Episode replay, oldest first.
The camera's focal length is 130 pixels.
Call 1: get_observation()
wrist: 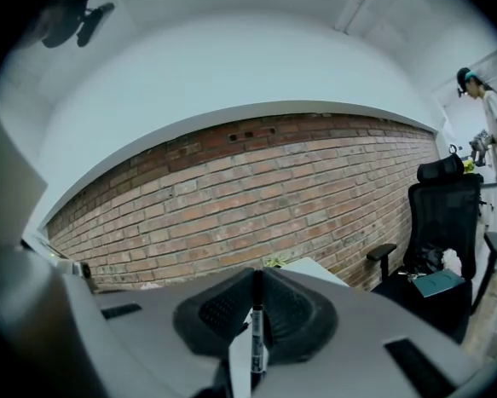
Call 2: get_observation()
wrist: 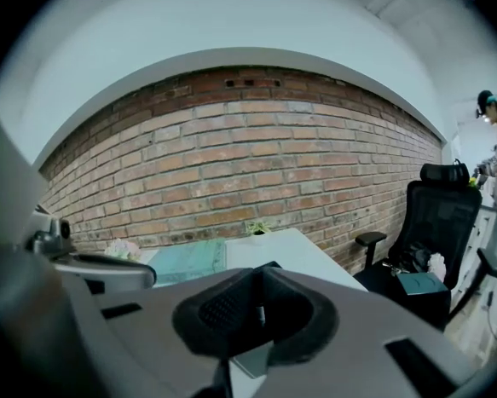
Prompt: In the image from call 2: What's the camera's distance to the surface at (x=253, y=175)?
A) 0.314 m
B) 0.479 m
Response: B

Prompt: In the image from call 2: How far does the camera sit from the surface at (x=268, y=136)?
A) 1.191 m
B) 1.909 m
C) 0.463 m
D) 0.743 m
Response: C

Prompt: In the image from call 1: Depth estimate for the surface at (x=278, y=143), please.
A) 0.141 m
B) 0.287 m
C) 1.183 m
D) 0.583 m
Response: D

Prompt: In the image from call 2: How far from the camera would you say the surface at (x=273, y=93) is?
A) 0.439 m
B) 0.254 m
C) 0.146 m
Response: A

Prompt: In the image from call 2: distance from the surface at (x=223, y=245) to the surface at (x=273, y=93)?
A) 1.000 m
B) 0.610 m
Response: B

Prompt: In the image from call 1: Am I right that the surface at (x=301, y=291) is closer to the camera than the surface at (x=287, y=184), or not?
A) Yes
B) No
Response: A

